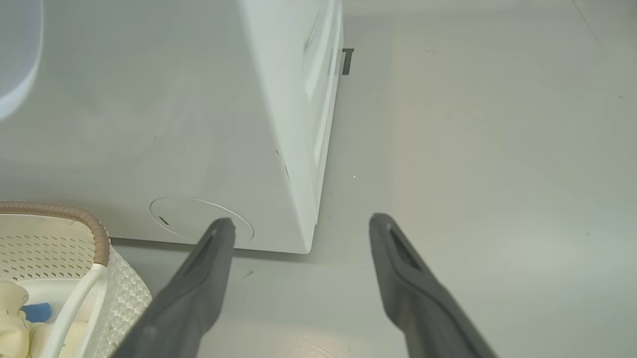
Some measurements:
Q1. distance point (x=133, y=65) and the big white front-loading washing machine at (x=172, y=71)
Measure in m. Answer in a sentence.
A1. The segment joining point (x=133, y=65) and the big white front-loading washing machine at (x=172, y=71) has a length of 0.02 meters.

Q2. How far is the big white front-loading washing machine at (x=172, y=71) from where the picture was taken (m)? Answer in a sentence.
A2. The camera sees the big white front-loading washing machine at (x=172, y=71) at a depth of 0.19 meters.

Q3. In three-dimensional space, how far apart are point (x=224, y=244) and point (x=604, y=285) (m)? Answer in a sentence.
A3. The distance from point (x=224, y=244) to point (x=604, y=285) is 0.44 meters.

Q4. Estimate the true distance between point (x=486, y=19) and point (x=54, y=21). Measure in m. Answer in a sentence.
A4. Measured point to point, point (x=486, y=19) and point (x=54, y=21) are 0.72 meters apart.

